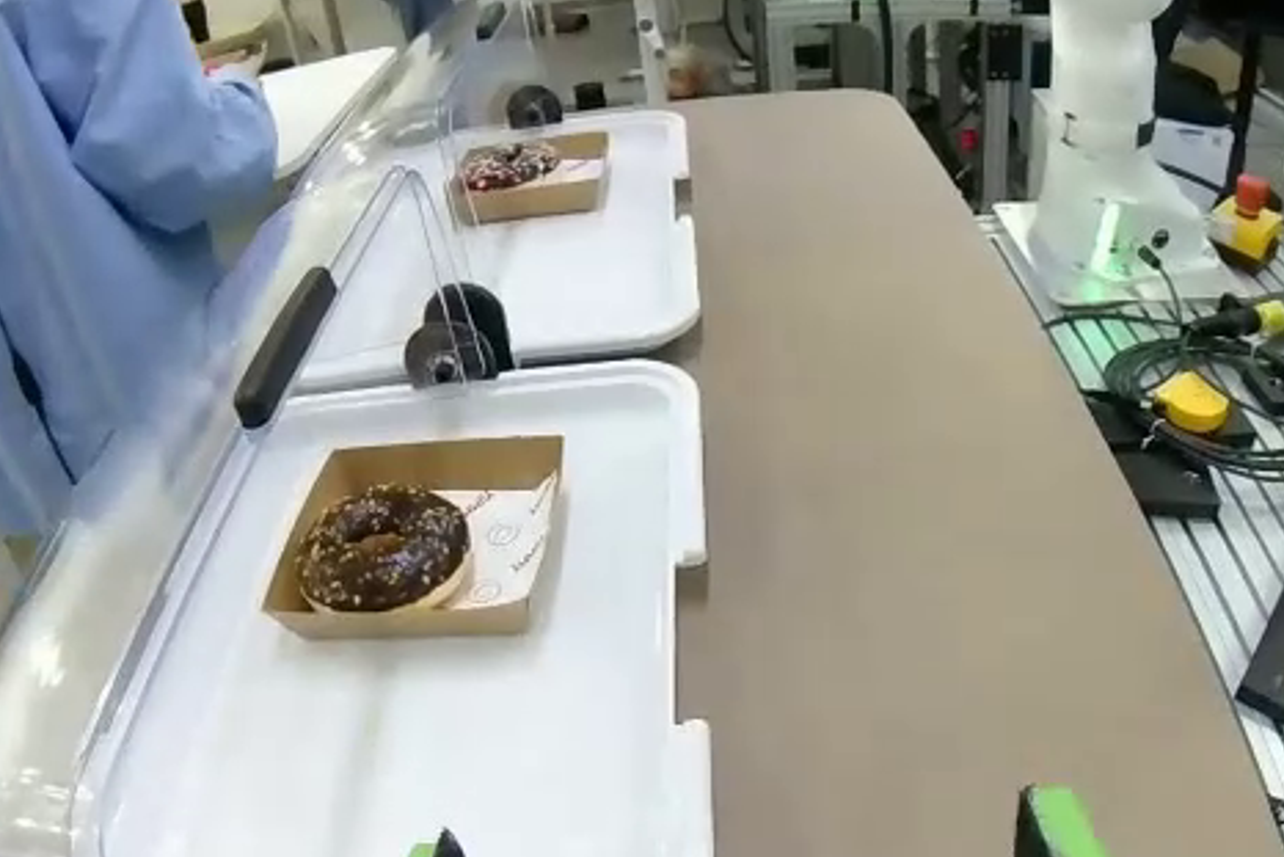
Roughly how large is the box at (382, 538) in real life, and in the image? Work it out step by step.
Real size ≈ 14.7 cm
Endpoints: (286, 541), (553, 534)
Size in pixels = √((553 - 286)² + (541 - 534)²) = 267 px
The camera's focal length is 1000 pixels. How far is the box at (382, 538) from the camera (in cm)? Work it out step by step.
Depth = focal length · real size / size in pixels = 1000 · 14.7 / 267 = 55.1 cm
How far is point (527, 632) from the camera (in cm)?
48.2
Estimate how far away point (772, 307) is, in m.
0.699
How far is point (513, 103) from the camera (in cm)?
95.4
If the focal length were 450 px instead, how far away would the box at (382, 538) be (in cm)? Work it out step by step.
Depth = focal length · real size / size in pixels = 450 · 14.7 / 267 = 24.8 cm
